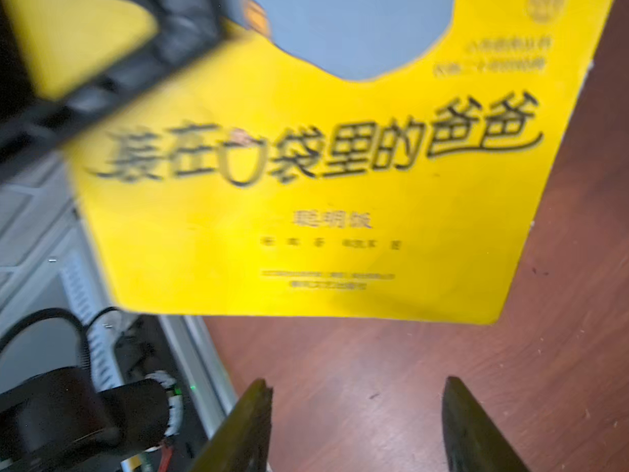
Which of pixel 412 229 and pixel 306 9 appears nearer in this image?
pixel 306 9

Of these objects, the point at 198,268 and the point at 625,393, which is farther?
the point at 625,393

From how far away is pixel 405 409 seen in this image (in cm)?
30.1

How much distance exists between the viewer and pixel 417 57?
83mm

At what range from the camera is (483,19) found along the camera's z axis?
7.6 cm

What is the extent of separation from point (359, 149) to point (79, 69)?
0.08 meters

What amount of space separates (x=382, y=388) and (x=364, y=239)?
0.24 m

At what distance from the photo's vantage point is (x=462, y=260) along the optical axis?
11.5 centimetres

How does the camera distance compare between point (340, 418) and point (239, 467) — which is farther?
point (340, 418)

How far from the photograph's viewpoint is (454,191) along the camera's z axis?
0.10 metres

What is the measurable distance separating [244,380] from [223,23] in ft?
1.18

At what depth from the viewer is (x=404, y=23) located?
79mm

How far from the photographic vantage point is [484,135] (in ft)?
0.30

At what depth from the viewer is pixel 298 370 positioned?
35.7 cm

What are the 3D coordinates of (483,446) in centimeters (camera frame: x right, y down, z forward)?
(3.4, 3.9, 6.8)

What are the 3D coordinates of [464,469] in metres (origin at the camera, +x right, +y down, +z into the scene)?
(0.033, 0.046, 0.074)

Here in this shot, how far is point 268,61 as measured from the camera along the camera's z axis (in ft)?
0.29

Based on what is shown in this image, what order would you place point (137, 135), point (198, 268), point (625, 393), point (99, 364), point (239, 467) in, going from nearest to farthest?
point (239, 467) < point (137, 135) < point (198, 268) < point (625, 393) < point (99, 364)

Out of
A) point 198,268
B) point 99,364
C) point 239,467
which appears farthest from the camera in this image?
point 99,364

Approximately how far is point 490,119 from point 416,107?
21 mm

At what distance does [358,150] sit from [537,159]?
5.3 centimetres

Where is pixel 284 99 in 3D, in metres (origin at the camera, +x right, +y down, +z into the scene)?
(-0.007, -0.035, 0.093)

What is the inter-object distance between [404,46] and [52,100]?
3.54 inches
